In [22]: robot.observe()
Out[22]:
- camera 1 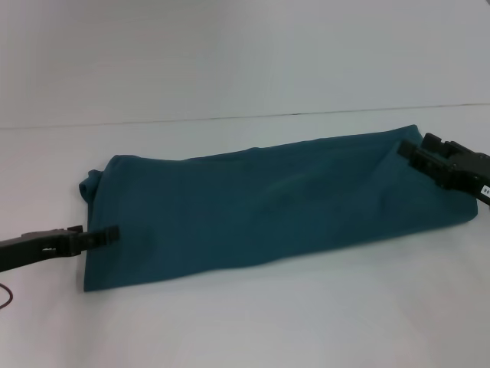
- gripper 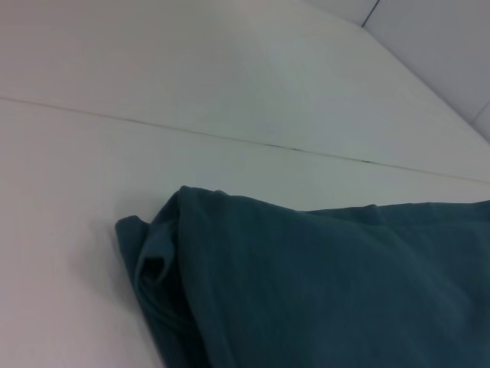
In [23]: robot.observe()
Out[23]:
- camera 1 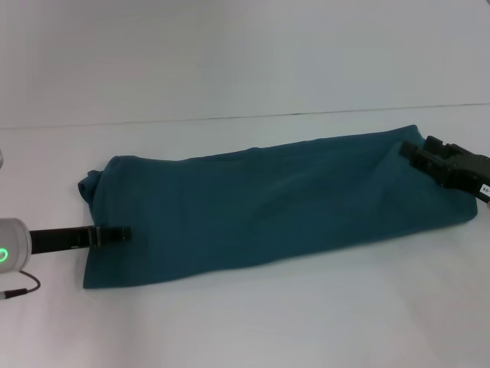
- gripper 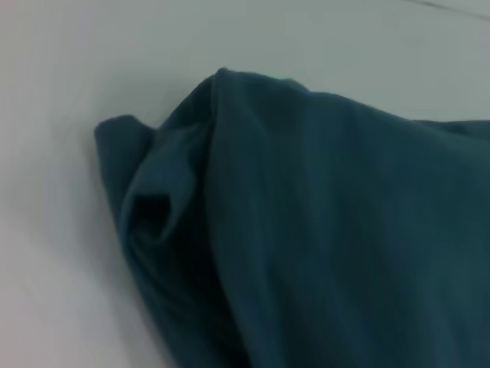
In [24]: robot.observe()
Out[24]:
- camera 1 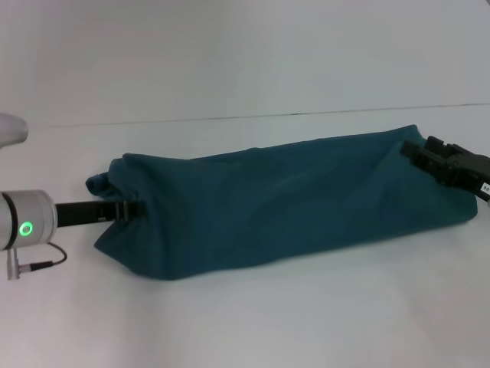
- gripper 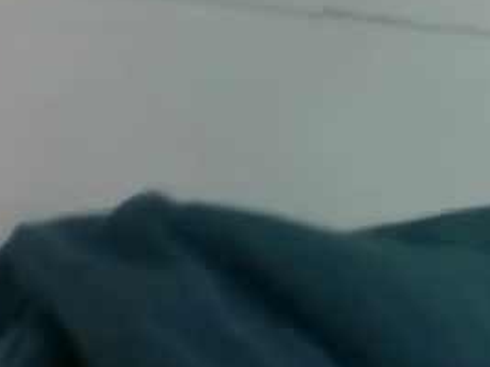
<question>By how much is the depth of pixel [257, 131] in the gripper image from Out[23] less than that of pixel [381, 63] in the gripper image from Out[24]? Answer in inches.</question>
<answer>6.2</answer>
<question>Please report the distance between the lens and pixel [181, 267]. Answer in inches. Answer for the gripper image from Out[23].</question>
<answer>8.8</answer>
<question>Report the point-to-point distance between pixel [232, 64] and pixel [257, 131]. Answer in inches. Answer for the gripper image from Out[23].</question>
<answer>3.0</answer>
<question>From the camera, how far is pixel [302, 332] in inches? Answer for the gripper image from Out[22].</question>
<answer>11.3</answer>
